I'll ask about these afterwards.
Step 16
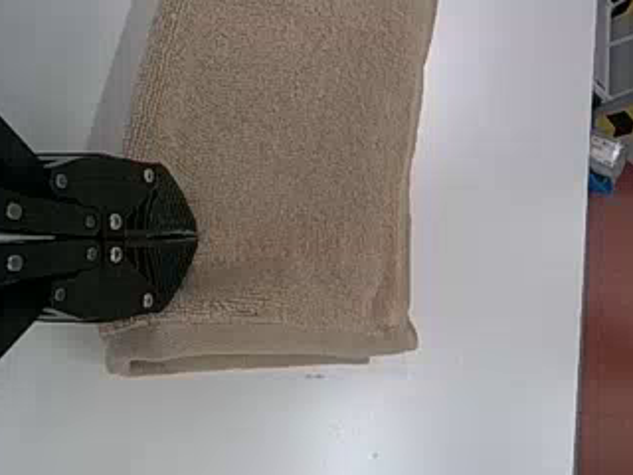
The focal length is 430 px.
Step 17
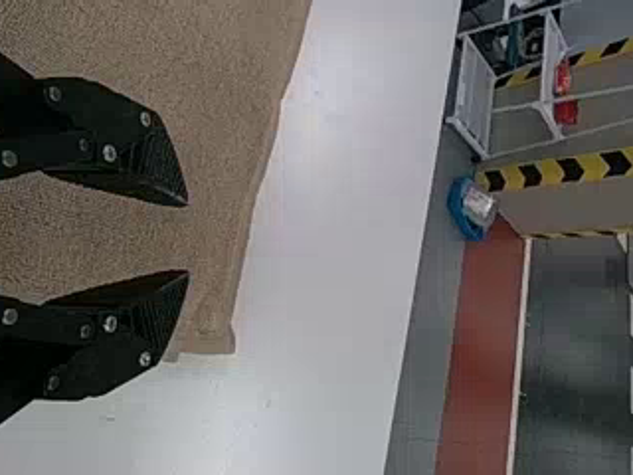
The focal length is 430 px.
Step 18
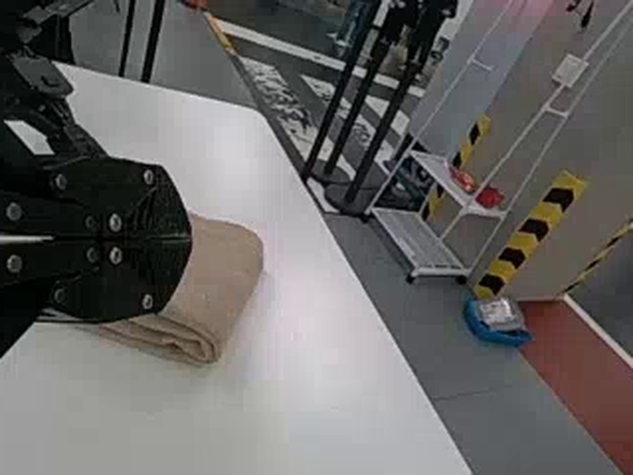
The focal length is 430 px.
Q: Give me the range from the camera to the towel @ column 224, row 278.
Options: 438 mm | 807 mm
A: 438 mm
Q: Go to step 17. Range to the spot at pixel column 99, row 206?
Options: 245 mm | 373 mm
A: 245 mm
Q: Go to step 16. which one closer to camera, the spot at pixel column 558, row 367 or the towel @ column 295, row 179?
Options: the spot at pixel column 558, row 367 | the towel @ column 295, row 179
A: the towel @ column 295, row 179
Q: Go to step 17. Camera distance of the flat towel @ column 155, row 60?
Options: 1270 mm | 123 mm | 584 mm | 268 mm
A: 268 mm
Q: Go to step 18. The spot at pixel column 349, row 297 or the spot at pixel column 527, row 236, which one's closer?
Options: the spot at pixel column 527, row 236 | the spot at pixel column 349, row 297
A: the spot at pixel column 349, row 297
